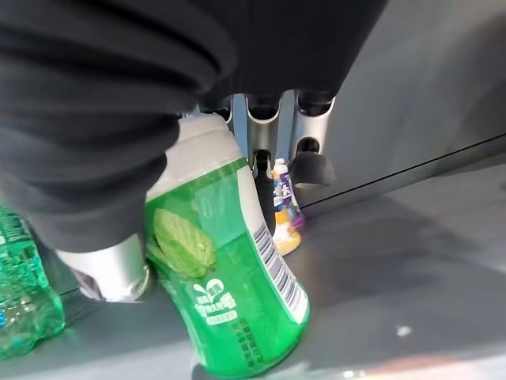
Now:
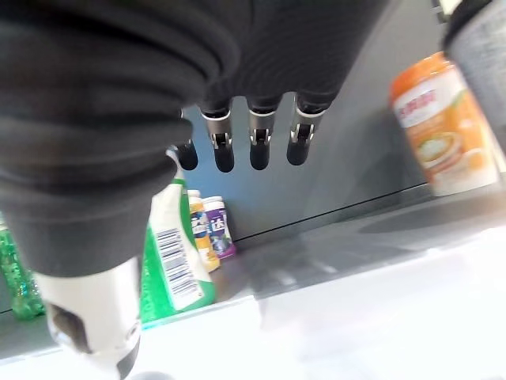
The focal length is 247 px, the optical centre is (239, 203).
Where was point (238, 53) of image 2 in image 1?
on the gripper
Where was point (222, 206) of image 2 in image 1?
[285, 170]
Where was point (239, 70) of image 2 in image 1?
on the gripper
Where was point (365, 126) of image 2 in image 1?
[474, 43]
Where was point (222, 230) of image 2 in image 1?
[289, 198]
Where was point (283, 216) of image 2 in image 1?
[361, 174]
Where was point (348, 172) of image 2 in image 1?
[450, 110]
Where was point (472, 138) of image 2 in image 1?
out of view
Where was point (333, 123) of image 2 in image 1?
[428, 44]
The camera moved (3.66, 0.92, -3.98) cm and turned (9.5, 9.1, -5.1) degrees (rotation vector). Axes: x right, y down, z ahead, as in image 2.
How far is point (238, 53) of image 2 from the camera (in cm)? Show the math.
Same point in image 1: it moves with the camera, so can't triangulate
Depth by eye: about 6.7 cm
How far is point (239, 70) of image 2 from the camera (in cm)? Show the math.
Same point in image 1: it moves with the camera, so can't triangulate
Depth by eye: about 7.5 cm
